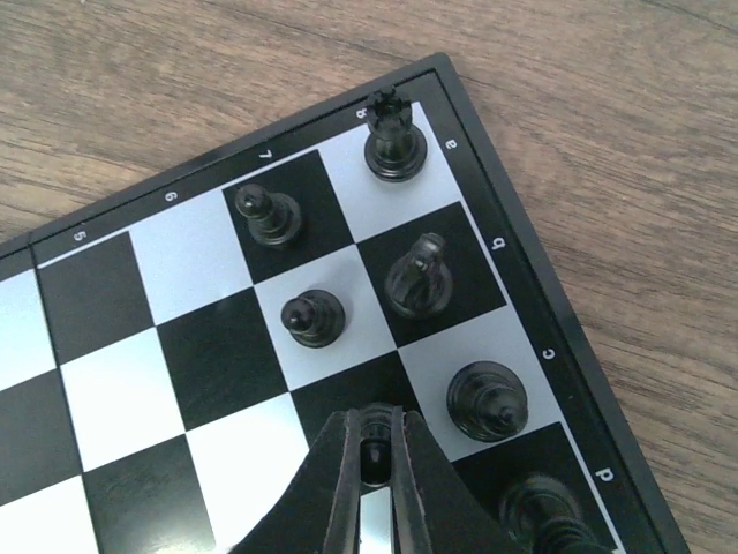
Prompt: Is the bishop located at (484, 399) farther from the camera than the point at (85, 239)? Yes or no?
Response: no

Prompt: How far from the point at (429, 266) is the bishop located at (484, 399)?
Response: Close to 2.9 cm.

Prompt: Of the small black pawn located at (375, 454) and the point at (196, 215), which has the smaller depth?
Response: Closer: the small black pawn located at (375, 454)

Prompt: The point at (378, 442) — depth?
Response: Close to 8.6 cm.

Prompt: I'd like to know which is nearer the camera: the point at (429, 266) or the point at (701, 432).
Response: The nearer one is the point at (429, 266).

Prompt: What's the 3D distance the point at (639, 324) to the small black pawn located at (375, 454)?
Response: Roughly 9.3 cm in a straight line.

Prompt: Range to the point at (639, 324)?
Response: 13.0 cm or so.

